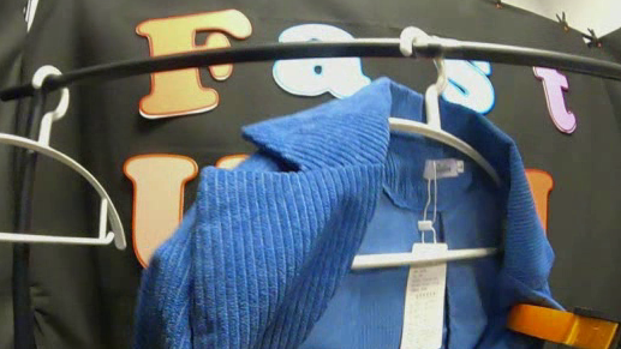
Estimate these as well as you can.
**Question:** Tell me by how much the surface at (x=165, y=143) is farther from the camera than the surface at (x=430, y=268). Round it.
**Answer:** 51 centimeters

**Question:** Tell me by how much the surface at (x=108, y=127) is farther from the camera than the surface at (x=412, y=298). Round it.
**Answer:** 51 centimeters

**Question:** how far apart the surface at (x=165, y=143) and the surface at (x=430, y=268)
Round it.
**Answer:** 66 centimeters

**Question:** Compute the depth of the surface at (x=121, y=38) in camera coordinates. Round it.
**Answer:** 80 centimeters

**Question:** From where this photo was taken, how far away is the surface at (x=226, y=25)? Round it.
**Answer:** 85 centimeters

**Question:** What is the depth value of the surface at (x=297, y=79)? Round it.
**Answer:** 85 centimeters

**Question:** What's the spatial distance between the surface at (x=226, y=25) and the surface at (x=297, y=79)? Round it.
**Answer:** 23 centimeters

